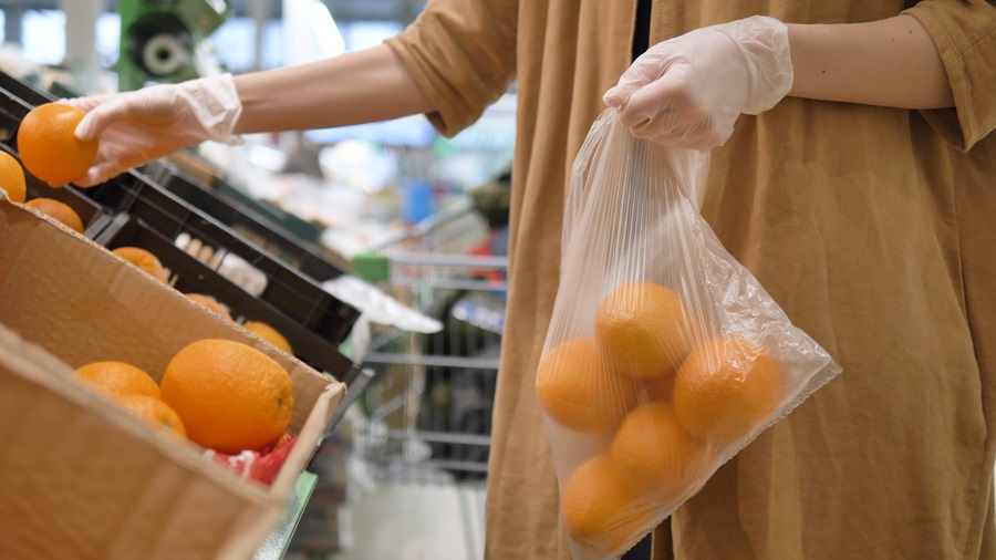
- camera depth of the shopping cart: 78.5 in
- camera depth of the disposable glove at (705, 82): 38.2 in
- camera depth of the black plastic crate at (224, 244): 50.6 in
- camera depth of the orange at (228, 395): 32.4 in
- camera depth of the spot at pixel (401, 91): 50.7 in
